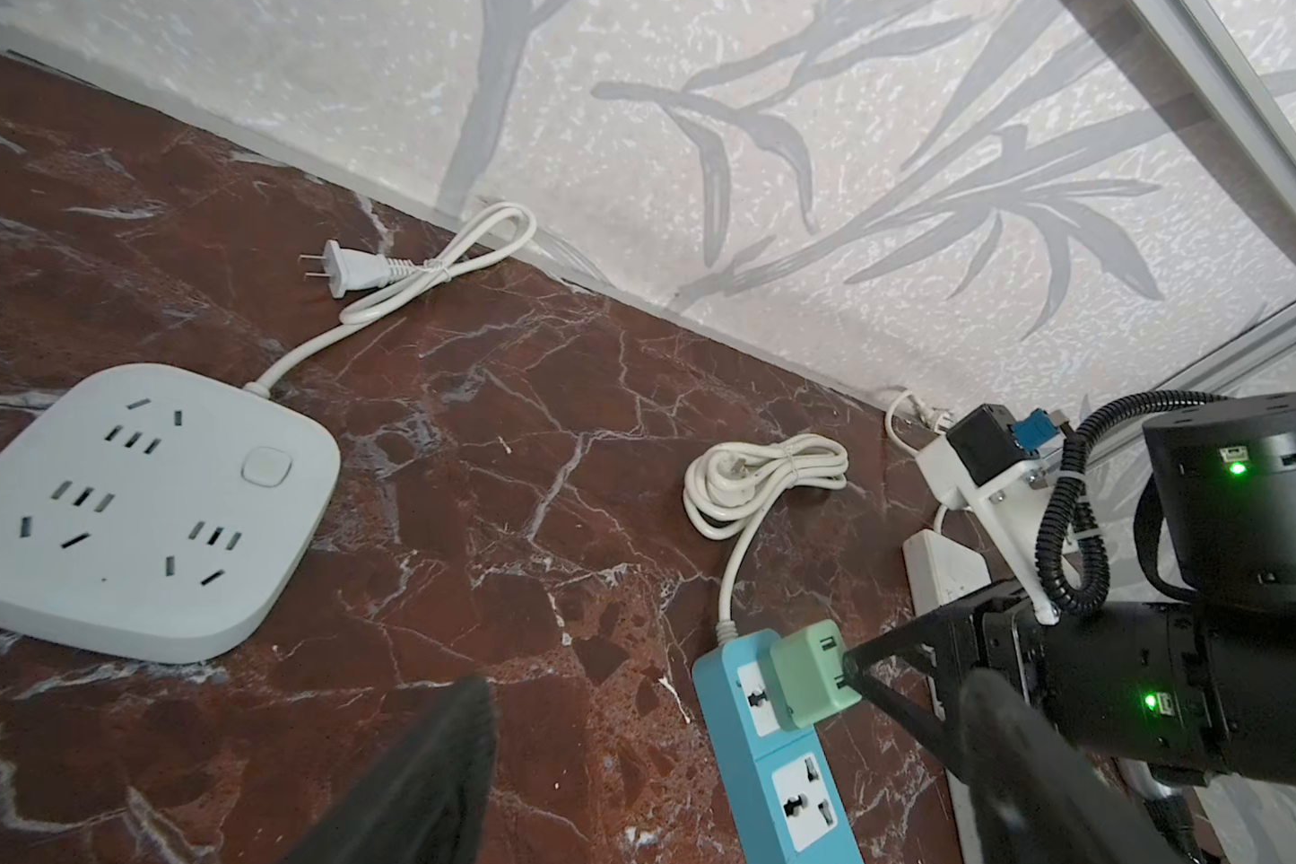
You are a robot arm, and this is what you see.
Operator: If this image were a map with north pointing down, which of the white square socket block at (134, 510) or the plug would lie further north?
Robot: the plug
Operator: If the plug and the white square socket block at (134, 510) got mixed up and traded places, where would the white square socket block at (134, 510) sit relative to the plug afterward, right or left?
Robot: right
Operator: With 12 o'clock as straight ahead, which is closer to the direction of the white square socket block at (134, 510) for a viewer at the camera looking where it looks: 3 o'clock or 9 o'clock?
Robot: 9 o'clock
